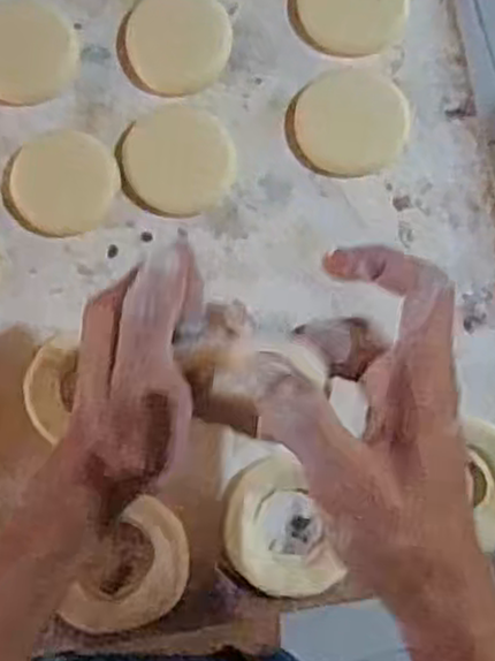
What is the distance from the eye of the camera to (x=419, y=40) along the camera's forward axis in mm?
521

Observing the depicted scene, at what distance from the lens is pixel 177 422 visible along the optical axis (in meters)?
0.36

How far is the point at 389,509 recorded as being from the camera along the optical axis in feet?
0.95

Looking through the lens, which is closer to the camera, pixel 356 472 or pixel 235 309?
pixel 356 472

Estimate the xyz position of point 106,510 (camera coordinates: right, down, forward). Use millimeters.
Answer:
(-64, 81, 368)

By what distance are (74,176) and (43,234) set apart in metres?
0.04

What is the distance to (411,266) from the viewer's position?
0.32 meters

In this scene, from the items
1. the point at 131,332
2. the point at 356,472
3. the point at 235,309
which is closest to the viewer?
the point at 356,472

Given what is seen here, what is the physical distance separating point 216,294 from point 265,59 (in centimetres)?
15.3

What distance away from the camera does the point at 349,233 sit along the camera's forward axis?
50.1cm

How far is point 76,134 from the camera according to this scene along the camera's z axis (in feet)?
1.63

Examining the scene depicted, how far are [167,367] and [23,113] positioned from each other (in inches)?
9.29

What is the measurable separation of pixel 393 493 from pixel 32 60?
0.36 meters

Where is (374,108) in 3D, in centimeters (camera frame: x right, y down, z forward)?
(7.7, -13.5, 51.3)

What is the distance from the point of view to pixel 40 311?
1.561ft

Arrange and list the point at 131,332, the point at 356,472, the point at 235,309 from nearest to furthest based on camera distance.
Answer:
the point at 356,472, the point at 131,332, the point at 235,309

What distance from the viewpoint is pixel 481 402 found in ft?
1.61

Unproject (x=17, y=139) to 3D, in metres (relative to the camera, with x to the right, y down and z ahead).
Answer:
(-0.139, -0.115, 0.494)

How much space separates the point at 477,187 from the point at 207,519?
0.834 ft

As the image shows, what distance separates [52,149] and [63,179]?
0.068ft

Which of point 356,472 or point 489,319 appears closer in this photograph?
point 356,472

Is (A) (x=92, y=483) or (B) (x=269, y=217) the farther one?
(B) (x=269, y=217)

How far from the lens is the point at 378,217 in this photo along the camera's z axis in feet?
1.65
